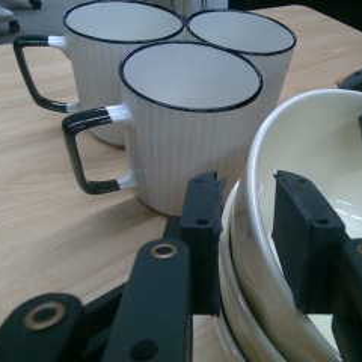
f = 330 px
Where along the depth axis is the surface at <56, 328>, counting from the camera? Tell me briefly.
Around 5.7 cm.
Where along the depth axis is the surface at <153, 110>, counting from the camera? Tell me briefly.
Around 17.5 cm.
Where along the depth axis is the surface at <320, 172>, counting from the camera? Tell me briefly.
Around 15.9 cm.
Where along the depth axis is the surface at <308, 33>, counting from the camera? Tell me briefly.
Around 51.8 cm.
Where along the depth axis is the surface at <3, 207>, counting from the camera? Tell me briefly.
Around 24.1 cm.
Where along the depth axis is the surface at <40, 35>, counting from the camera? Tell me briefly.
Around 24.9 cm.
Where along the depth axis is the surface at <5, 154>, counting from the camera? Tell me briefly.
27.9 cm, roughly.
